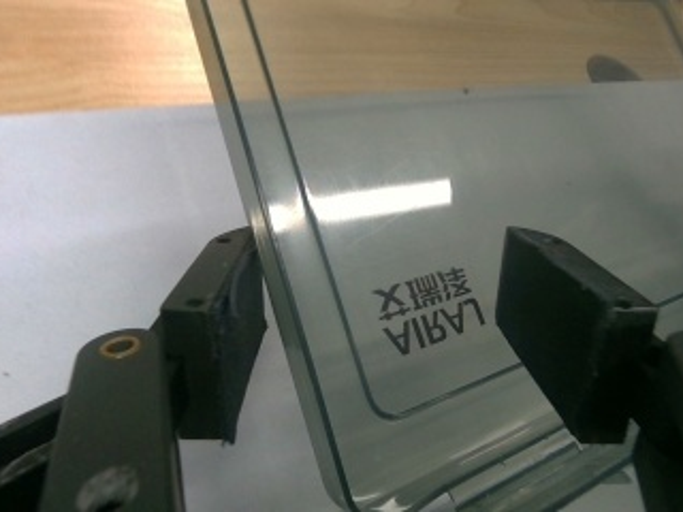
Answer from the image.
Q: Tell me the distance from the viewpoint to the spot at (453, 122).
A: 0.177 m from the camera.
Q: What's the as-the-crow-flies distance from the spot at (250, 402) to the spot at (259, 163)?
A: About 0.066 m apart.
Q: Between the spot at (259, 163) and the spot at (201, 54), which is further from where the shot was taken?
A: It's the spot at (201, 54).
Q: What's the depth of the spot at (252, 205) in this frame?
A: It's about 0.122 m away.
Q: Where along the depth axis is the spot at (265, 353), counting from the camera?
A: Approximately 0.102 m.
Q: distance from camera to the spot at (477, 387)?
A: Depth: 0.114 m.
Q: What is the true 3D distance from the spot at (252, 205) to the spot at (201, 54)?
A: Roughly 0.094 m in a straight line.
